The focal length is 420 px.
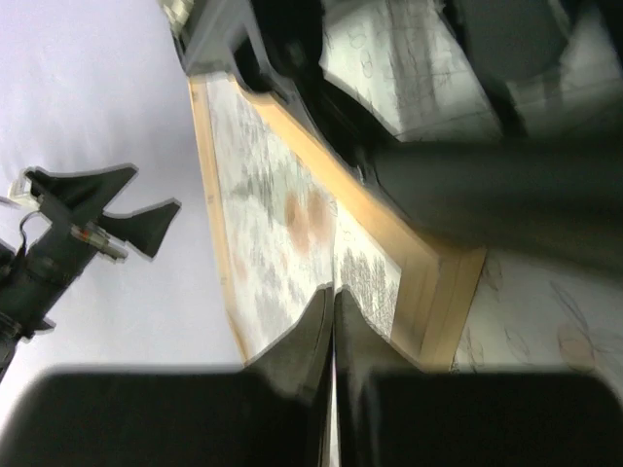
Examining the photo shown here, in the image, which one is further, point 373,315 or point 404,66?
point 373,315

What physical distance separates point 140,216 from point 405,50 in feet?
1.551

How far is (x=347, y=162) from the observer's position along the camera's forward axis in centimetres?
10.4

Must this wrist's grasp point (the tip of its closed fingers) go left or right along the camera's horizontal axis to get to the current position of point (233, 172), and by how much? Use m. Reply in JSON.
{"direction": "left", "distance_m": 0.085}

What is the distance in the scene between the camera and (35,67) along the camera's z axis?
1.802 ft

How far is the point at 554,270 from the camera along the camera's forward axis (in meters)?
0.089

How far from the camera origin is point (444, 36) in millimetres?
105

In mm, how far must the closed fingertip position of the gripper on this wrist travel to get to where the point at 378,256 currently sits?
26

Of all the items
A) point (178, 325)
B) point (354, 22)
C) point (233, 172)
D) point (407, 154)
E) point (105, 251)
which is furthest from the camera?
point (178, 325)

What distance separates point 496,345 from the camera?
11.2 centimetres

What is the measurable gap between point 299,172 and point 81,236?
33.7cm

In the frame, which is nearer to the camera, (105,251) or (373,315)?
(373,315)

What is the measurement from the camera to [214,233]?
640 millimetres

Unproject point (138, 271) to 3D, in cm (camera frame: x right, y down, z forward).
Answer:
(-26.0, 5.8, 65.2)

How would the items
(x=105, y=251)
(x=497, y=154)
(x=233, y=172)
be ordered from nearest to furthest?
(x=497, y=154)
(x=233, y=172)
(x=105, y=251)

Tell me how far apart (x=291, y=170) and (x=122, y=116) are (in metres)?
0.450

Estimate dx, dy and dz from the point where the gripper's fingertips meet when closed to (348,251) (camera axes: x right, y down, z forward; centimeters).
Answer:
(0.9, -1.2, 4.2)

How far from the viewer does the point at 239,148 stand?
367mm

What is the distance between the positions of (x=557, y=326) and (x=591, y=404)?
71 mm

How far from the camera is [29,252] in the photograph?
47.3 centimetres

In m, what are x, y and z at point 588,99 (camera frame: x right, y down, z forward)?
(0.050, -0.024, 0.073)

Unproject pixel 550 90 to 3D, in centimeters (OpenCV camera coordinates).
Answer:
(4.7, -2.8, 7.9)

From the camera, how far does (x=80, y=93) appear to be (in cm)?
57.2

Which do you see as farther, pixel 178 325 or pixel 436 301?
pixel 178 325

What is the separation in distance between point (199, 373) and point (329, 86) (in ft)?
0.270

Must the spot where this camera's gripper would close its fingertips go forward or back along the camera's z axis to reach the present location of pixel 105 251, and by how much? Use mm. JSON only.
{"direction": "forward", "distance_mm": 335}

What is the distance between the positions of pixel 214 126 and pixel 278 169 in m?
0.228
